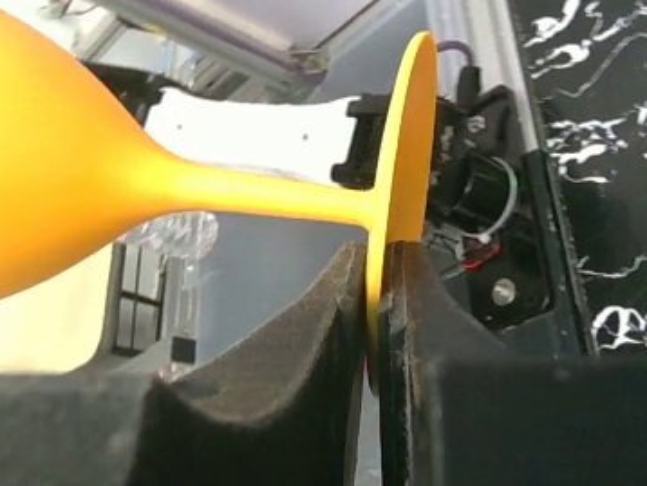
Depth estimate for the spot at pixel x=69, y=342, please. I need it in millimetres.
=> The camera is 2129 millimetres from the spot at pixel x=69, y=342.
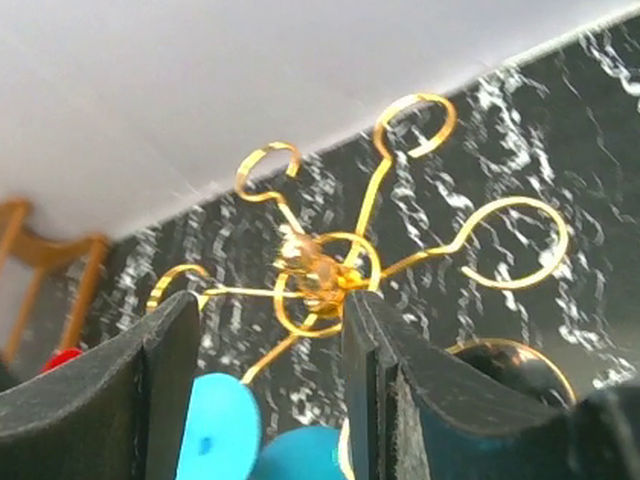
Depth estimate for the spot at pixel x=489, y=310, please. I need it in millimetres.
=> The camera is 602 millimetres from the spot at pixel x=489, y=310.
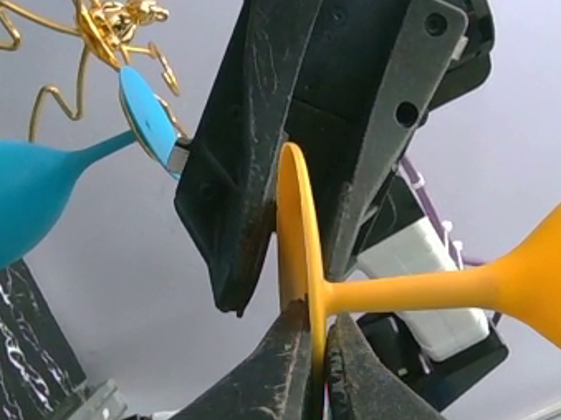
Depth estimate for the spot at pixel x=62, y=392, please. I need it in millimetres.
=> The camera is 764 millimetres from the spot at pixel x=62, y=392.
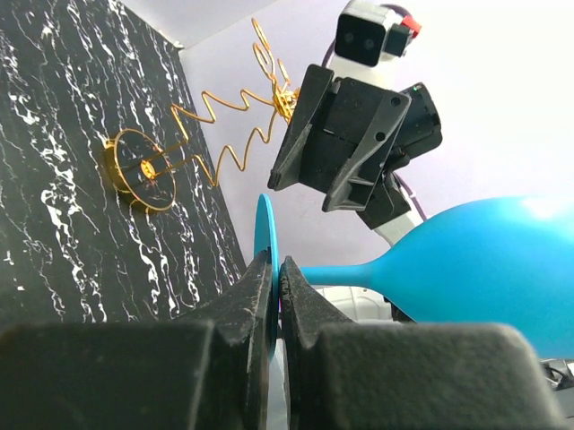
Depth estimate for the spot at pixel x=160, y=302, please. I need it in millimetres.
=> The camera is 569 millimetres from the spot at pixel x=160, y=302.
